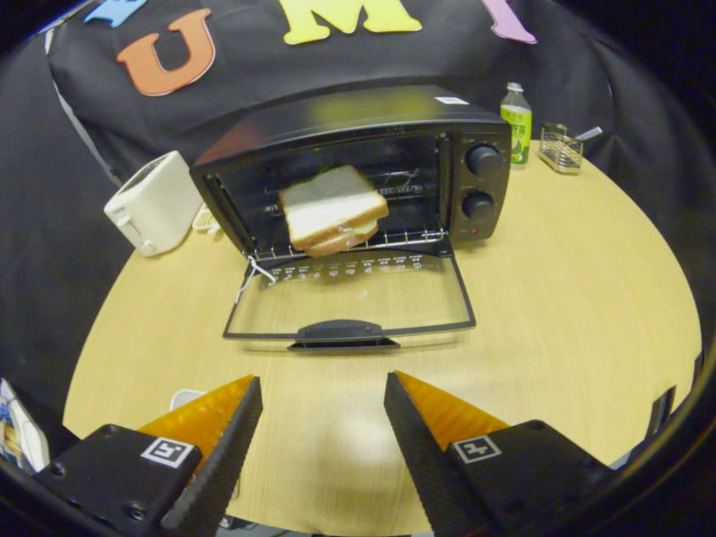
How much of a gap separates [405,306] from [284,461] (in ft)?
0.710

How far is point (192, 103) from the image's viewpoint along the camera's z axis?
0.497m

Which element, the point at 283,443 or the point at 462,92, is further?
the point at 462,92

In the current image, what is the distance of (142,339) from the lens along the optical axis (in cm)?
29.9

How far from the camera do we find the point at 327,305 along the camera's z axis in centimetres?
30.6

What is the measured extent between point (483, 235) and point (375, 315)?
0.168 m

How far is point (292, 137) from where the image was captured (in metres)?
0.218

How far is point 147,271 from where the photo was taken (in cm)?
40.8

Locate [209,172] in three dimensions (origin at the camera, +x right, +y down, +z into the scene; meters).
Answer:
(-0.144, -0.111, 0.230)

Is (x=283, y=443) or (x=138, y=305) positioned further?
(x=138, y=305)

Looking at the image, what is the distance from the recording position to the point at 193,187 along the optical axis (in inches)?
18.98

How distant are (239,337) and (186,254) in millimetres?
263

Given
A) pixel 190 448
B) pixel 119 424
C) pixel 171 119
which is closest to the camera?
pixel 190 448

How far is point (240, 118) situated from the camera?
1.845 ft

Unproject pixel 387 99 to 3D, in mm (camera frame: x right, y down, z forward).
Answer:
(43, -235, 274)

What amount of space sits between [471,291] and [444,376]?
0.112 metres

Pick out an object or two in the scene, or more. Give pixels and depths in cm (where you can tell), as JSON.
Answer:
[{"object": "white pop-up toaster", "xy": [153, 204], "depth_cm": 36.3}, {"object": "round wooden table", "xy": [565, 319]}, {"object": "green-labelled bottle", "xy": [517, 123], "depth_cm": 36.5}, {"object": "handle", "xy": [343, 335], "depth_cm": 24.5}, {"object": "small wire basket", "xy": [560, 149]}, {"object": "black toaster oven", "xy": [367, 164]}]

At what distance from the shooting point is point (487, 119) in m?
0.199
